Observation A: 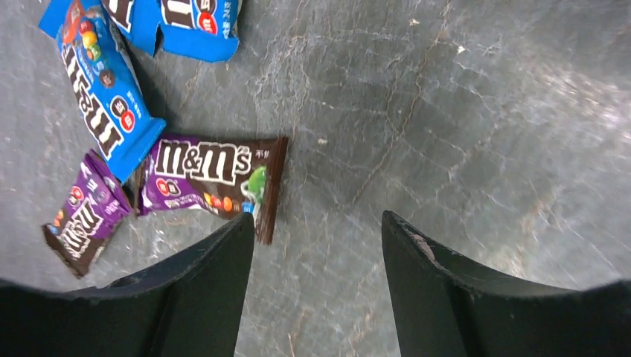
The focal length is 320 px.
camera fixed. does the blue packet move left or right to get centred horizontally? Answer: right
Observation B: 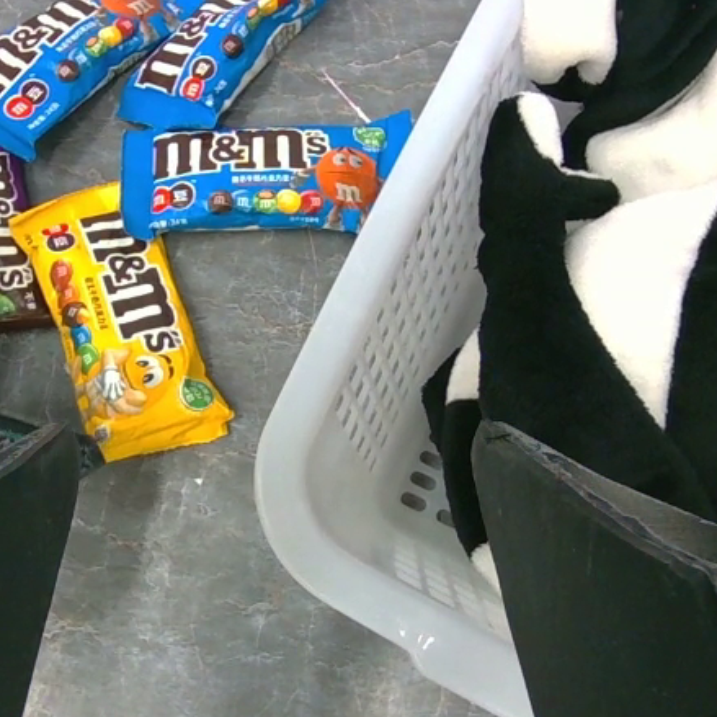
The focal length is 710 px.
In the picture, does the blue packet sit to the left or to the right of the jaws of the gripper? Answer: left
